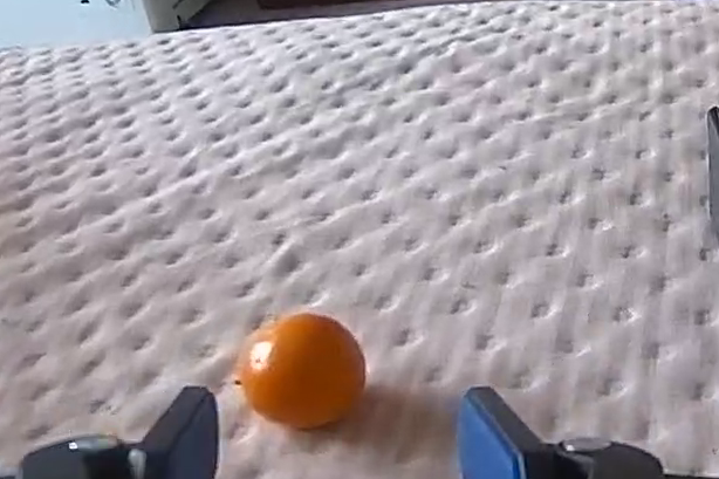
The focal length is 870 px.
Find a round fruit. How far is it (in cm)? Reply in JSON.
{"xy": [303, 369], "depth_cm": 22.9}
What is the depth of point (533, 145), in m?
0.34
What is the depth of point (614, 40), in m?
0.40
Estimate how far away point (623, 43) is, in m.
0.40
